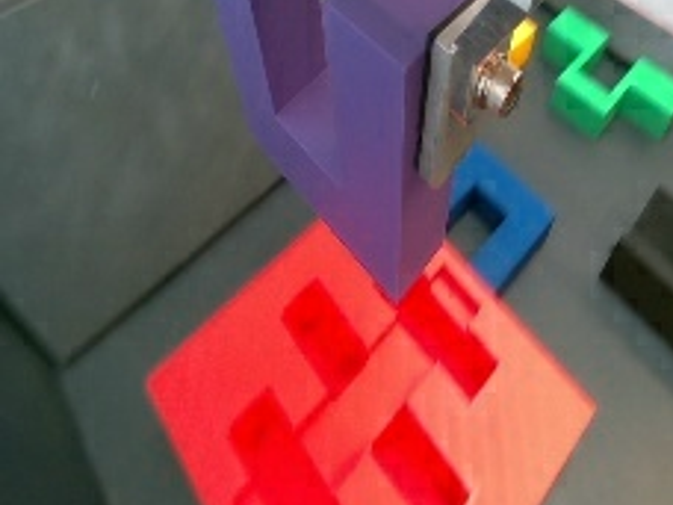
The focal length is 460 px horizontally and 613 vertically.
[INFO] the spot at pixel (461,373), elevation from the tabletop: 2.7 cm
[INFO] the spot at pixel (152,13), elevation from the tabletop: 13.0 cm
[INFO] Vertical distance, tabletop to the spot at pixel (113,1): 14.4 cm
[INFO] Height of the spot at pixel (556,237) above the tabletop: 0.0 cm
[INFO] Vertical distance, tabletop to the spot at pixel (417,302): 3.9 cm
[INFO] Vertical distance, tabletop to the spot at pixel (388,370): 4.4 cm
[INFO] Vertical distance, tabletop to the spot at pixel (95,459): 0.0 cm
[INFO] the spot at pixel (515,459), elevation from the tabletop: 5.2 cm
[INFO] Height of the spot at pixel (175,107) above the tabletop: 8.0 cm
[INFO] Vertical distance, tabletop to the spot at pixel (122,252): 3.3 cm
